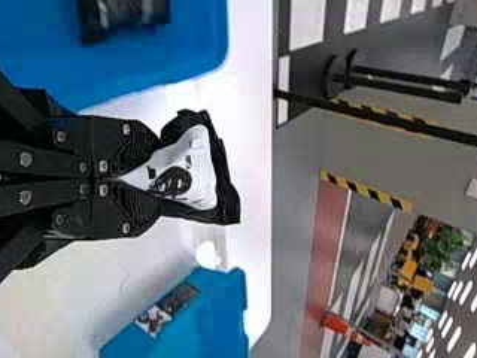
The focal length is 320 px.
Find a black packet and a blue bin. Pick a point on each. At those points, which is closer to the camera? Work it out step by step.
Black packet: at (108, 15), depth ≈ 28.0 cm
Blue bin: at (197, 331), depth ≈ 59.9 cm
Compare the depths: 28.0 < 59.9
Closer to the camera: black packet
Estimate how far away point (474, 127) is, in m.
2.11
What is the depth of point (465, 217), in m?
2.25
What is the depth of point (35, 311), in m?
0.33
